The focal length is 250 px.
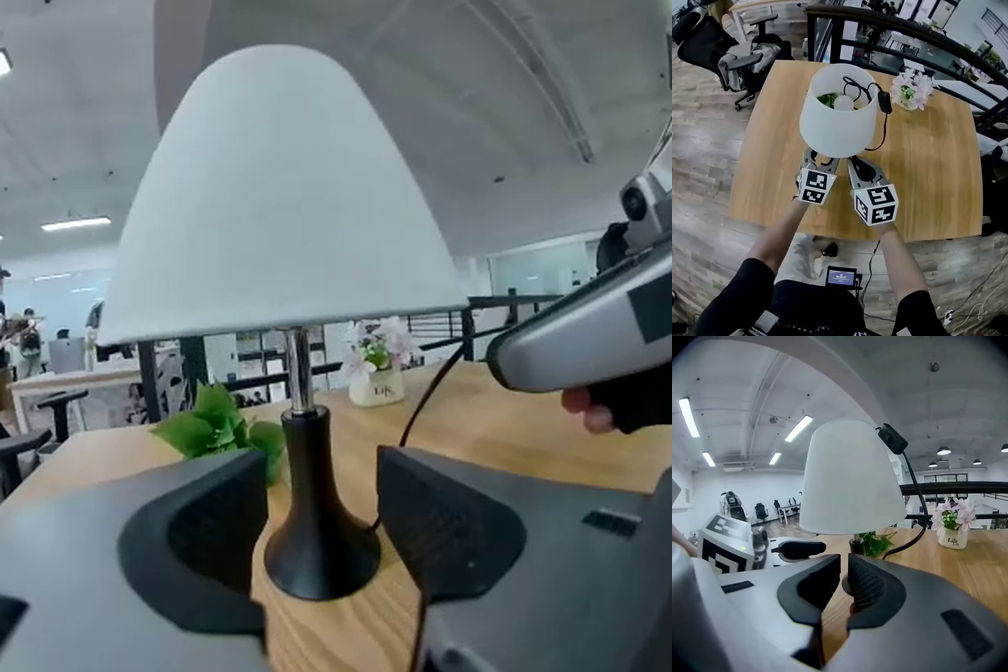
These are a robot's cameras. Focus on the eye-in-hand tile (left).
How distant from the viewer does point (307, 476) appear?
0.530ft

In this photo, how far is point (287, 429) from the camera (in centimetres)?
16.4

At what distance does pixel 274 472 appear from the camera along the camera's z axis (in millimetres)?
318

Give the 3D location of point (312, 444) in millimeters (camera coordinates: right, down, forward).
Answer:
(-16, 75, 161)

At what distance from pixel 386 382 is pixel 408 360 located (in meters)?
0.075

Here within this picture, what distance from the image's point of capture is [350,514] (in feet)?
0.611

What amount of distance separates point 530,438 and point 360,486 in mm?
273

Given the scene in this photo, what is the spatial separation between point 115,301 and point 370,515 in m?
0.283

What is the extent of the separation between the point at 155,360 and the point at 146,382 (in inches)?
2.86

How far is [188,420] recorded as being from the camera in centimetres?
29.5

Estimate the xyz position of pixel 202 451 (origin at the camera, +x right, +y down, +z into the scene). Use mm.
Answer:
(-176, 155, 289)

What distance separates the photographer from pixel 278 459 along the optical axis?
0.346 m

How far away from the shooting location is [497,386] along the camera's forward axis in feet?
1.886

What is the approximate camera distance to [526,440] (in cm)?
31.3

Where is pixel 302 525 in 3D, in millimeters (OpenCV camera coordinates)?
(-25, 145, 162)

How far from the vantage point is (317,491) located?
163 mm

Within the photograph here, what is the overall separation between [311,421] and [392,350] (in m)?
0.386
